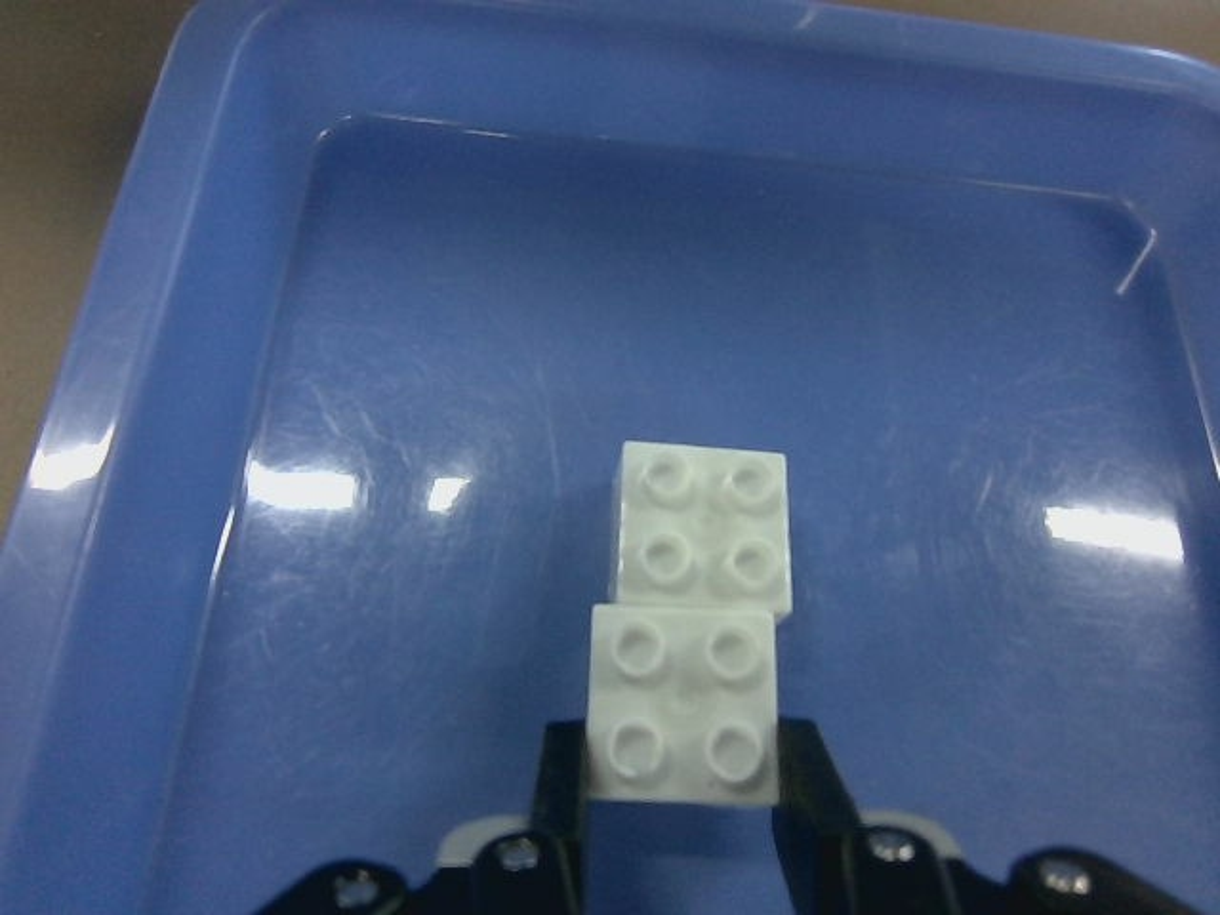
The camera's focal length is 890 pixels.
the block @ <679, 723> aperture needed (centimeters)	3.1
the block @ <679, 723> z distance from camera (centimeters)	14.6
